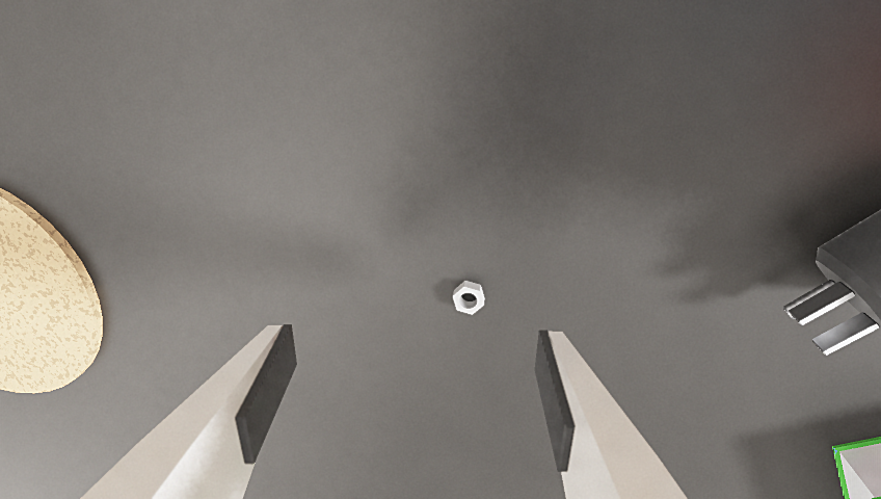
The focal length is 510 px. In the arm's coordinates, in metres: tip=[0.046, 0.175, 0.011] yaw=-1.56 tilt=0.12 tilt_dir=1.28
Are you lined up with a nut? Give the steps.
Nut: at (469, 305)
Where the gripper would land: (439, 268)
Gap right in the image ≈ 0.011 m
Gap up in the image ≈ -0.012 m
Image right, in the arm's axes = (cos(yaw), sin(yaw)) = (cos(-1.56), sin(-1.56)) = (0.011, -1.000)
Image up, in the arm's axes = (-sin(yaw), cos(yaw)) = (1.000, 0.011)
Move = gap right × image right + gap up × image up = 0.011 × (0.011, -1.000) + (-0.012) × (1.000, 0.011) = (-0.012, -0.011) m
Goal = tip + move = (0.046, 0.175) + (-0.012, -0.011) = (0.034, 0.164) m
Length of the move = √((-0.012)² + (-0.011)²) = 0.016 m
Lined up (within 0.02 m)? 0.016 < 0.02, so yes
